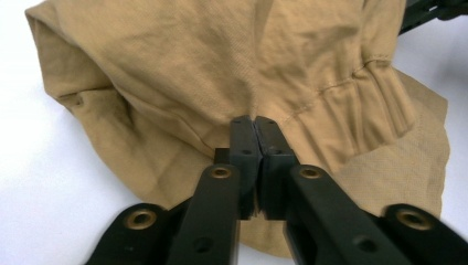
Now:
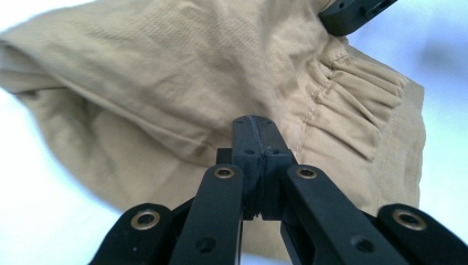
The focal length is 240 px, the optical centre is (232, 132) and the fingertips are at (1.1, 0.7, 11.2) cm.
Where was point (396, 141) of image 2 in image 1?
[421, 154]
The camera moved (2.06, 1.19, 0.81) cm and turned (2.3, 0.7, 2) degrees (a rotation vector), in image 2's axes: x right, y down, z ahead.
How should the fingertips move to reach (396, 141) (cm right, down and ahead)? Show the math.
In image 1: (421, 154)
Lens distortion: small
Corrected for the turn = (421, 154) rotated by (-2.3, -0.7, -2) degrees = (418, 157)
Shift in x = 418 - 396 = 22 px
Pixels from centre = 418 - 232 = 186 px
Depth = (focal length * move right - pixels from centre * move ahead) / shift = (240 * 2.06 - 186 * 0.81) / 22 = (494.4 - 150.66) / 22 = 343.74 / 22 = 15.6 cm
Right of the camera = (x - centre x) * depth / focal length = (396 - 232) * 15.6 / 240 = 10.7 cm
Down from the camera = (y - centre y) * depth / focal length = (141 - 132) * 15.6 / 240 = 0.6 cm
From the fingertips = (right, down, depth) - fingertips = (10.7, 0.6, 15.6) - (1.1, 0.7, 11.2) = (9.6, -0.1, 4.4) cm
Between the fingers? no
